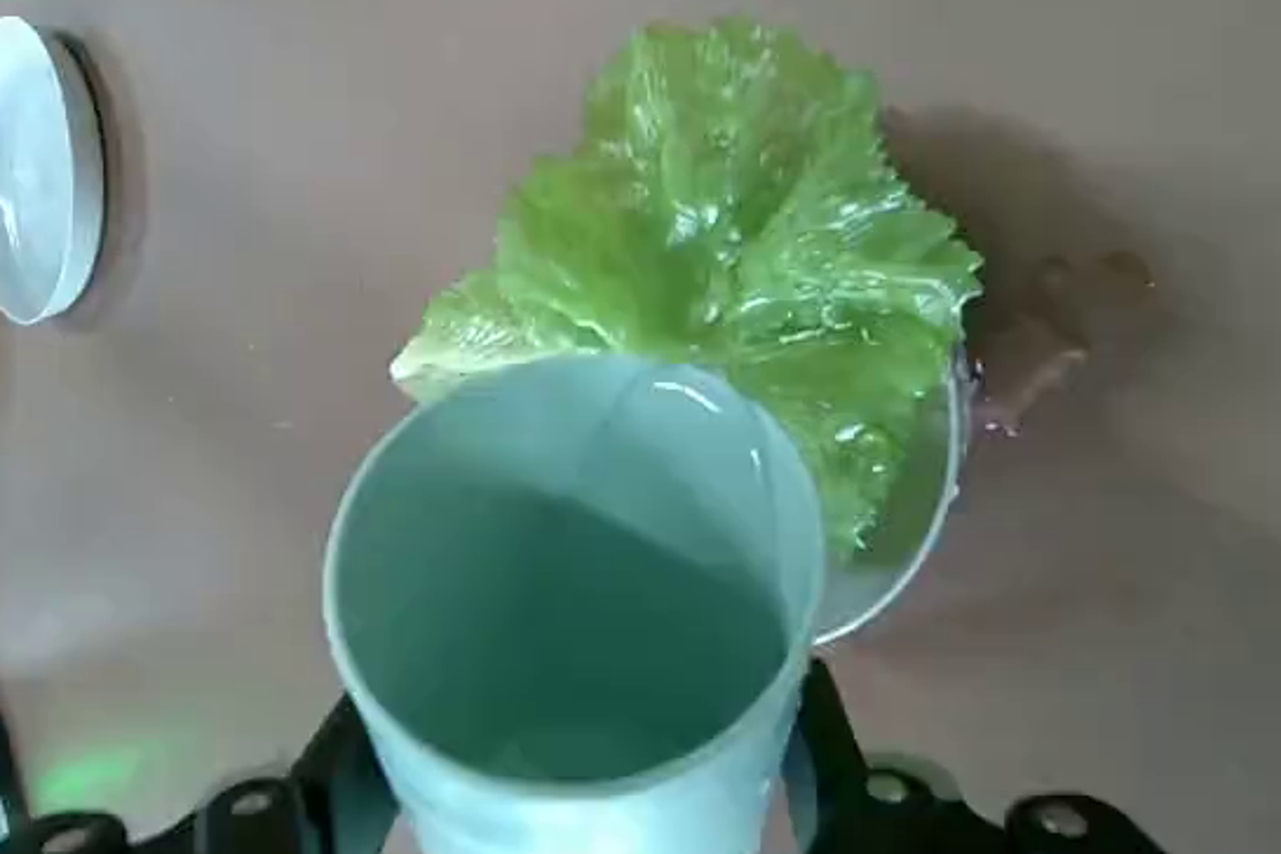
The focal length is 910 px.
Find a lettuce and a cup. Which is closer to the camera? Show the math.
Lettuce: at (728, 224), depth ≈ 20.7 cm
Cup: at (578, 557), depth ≈ 15.6 cm
Depths: 15.6 < 20.7
Closer to the camera: cup
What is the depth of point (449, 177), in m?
0.344
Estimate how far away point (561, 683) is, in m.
0.169
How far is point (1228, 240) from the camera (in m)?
0.196
